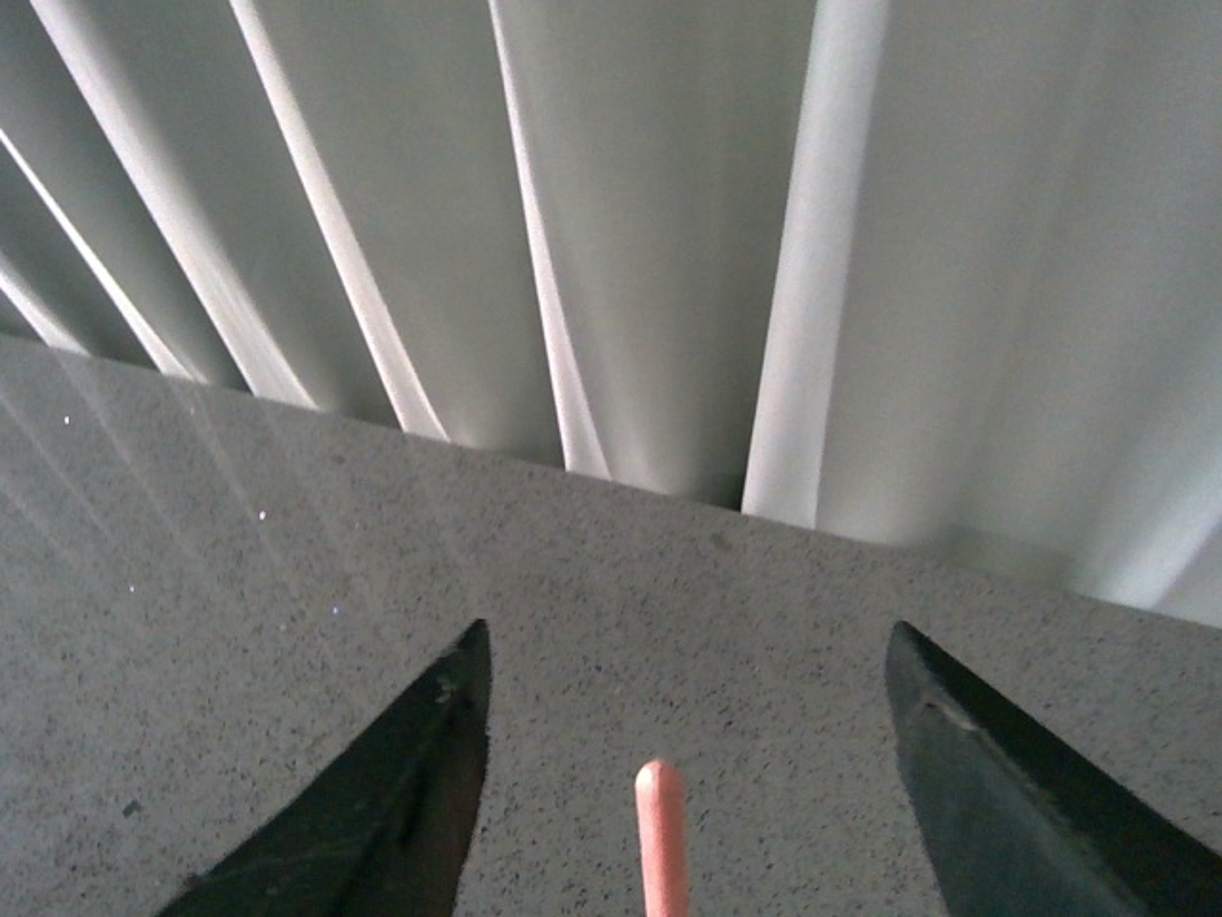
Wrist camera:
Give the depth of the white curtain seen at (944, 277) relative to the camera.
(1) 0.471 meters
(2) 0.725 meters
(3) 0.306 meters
(3) 0.306 meters
